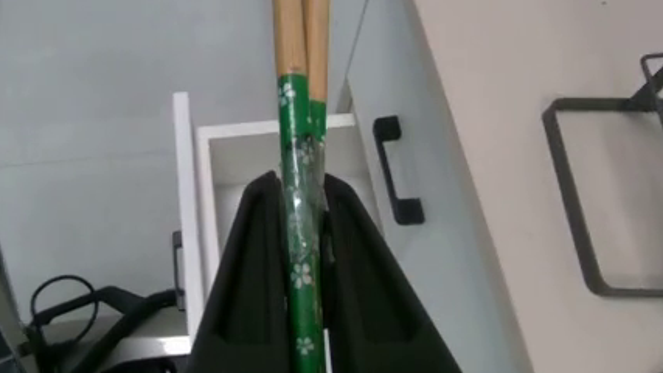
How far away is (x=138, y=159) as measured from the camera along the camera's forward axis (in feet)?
3.40

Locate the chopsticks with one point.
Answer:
(297, 64)

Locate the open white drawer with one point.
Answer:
(230, 173)

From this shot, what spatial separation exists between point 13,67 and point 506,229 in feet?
4.14

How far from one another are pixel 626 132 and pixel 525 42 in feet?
0.24

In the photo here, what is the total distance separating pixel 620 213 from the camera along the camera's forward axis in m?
0.27

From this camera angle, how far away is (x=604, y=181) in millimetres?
273

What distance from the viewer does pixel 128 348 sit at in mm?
720

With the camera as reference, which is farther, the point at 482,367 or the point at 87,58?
the point at 87,58

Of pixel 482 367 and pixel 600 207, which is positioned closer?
pixel 600 207

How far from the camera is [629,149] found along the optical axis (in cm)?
27.9

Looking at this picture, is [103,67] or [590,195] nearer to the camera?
[590,195]

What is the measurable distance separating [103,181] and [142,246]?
0.18m

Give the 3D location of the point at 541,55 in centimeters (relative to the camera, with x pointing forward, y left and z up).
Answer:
(30.3, -11.5, 7.3)

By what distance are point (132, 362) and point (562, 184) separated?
66.8 centimetres

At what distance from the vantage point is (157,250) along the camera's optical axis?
37.60 inches

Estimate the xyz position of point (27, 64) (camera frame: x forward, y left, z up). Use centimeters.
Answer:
(114.3, 73.4, 29.6)

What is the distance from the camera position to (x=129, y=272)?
93.4 centimetres

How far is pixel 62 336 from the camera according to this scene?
70.1cm
